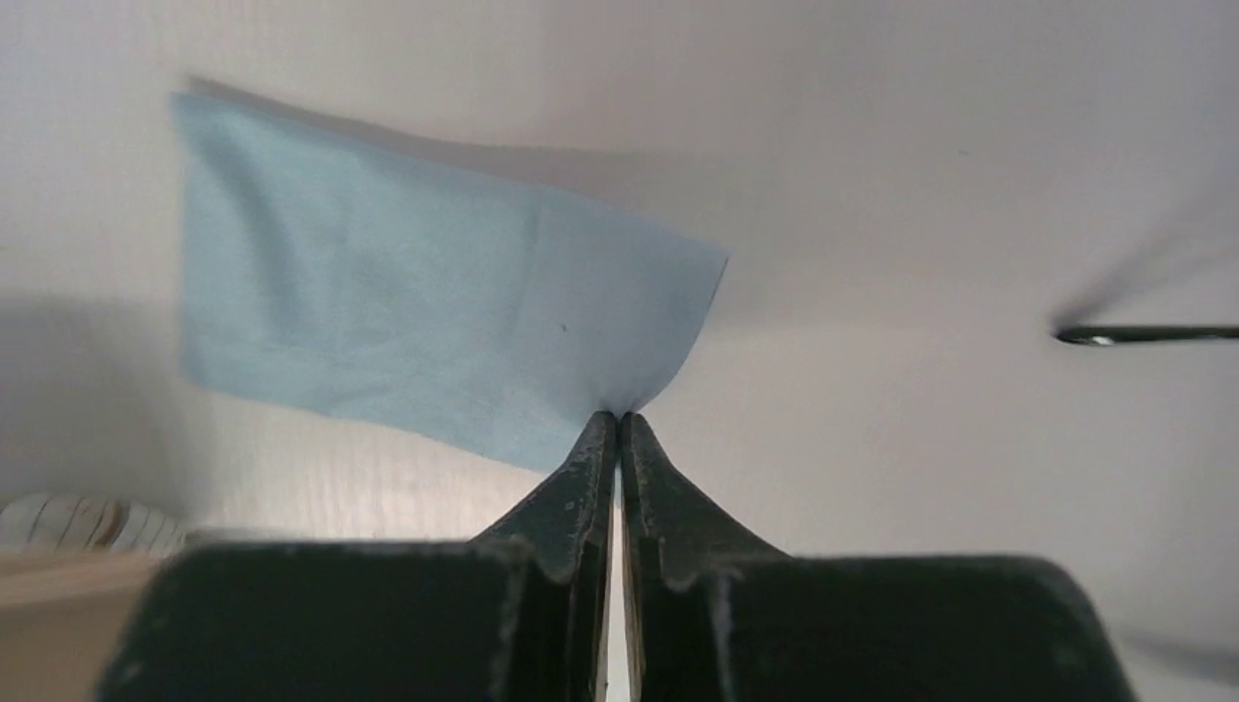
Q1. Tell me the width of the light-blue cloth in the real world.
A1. 73 mm.

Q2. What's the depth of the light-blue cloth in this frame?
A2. 166 mm.

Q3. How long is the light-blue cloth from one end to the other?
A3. 132 mm.

